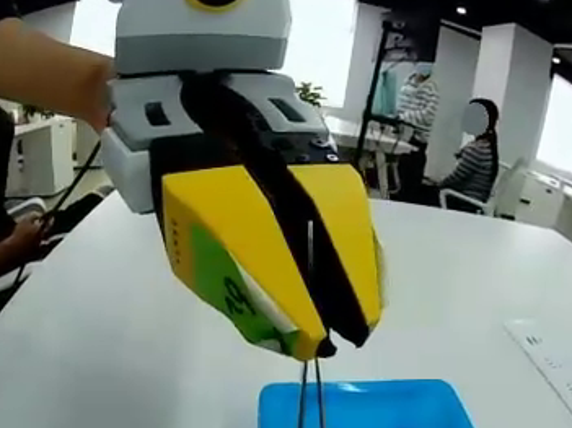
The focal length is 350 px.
1. What distance separates the spot at (266, 362) from the camera? Report lengths in millimeters. Reply in plain English.
Looking through the camera, the spot at (266, 362) is about 258 mm away.
2. What distance separates the spot at (110, 319) from the camera? Report lengths in millimeters. Reply in plain English.
Looking through the camera, the spot at (110, 319) is about 281 mm away.
3. What distance separates the spot at (168, 419) from the camera? Report lengths in millimeters. Reply in plain English.
Looking through the camera, the spot at (168, 419) is about 193 mm away.
